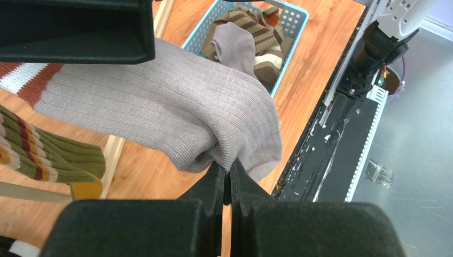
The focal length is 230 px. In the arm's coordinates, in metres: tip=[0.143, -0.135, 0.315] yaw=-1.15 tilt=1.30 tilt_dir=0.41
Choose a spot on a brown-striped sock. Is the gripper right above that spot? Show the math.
Brown-striped sock: at (255, 30)
Spot straight below the gripper: (229, 159)
Error right in the image ≈ 0.060 m
Error up in the image ≈ 0.365 m
Image right, in the arm's axes = (cos(yaw), sin(yaw)) = (cos(-1.15), sin(-1.15)) = (0.408, -0.913)
Image up, in the arm's axes = (-sin(yaw), cos(yaw)) = (0.913, 0.408)
Move = error right * image right + error up * image up = 0.060 * (0.408, -0.913) + 0.365 * (0.913, 0.408) = (0.358, 0.094) m
Target = tip + move = (0.143, -0.135) + (0.358, 0.094) = (0.501, -0.041) m
Distance to move = sqrt(0.358^2 + 0.094^2) = 0.370 m
Lined up (within 0.02 m)? 0.370 >= 0.02, so no
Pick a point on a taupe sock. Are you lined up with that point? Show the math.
Taupe sock: at (235, 45)
Spot straight below the gripper: (229, 159)
Error right in the image ≈ 0.016 m
Error up in the image ≈ 0.314 m
Image right, in the arm's axes = (cos(yaw), sin(yaw)) = (cos(-1.15), sin(-1.15)) = (0.408, -0.913)
Image up, in the arm's axes = (-sin(yaw), cos(yaw)) = (0.913, 0.408)
Move = error right * image right + error up * image up = 0.016 * (0.408, -0.913) + 0.314 * (0.913, 0.408) = (0.293, 0.114) m
Target = tip + move = (0.143, -0.135) + (0.293, 0.114) = (0.436, -0.021) m
Distance to move = sqrt(0.293^2 + 0.114^2) = 0.314 m
Lined up (within 0.02 m)? 0.314 >= 0.02, so no
